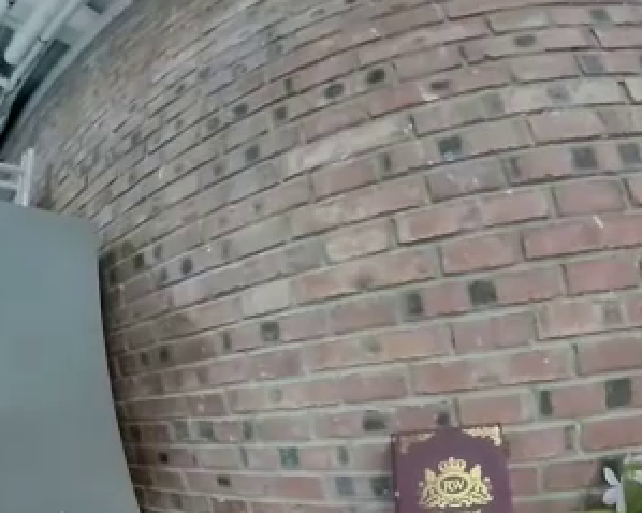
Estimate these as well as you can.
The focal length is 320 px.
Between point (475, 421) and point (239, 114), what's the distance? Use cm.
74.1 cm
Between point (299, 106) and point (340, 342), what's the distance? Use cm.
45.6 cm
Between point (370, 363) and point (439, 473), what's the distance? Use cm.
19.9 cm
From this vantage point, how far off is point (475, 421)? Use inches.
15.7 in
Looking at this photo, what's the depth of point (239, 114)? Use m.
0.710 m
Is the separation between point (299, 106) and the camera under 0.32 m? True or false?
false
